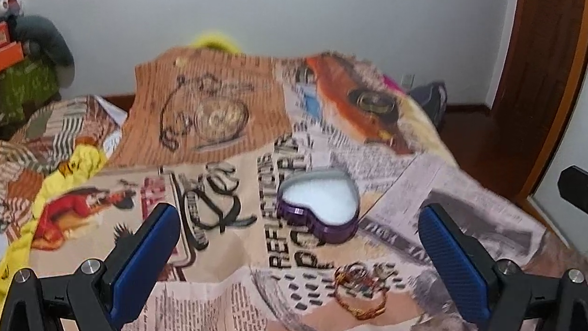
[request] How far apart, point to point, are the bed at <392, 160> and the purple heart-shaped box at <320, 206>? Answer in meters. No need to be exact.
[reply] 0.17 m
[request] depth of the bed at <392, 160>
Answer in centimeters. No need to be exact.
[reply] 44 cm
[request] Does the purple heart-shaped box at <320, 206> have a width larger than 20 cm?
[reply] no
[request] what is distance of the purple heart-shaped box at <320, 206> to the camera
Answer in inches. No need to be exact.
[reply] 13 in
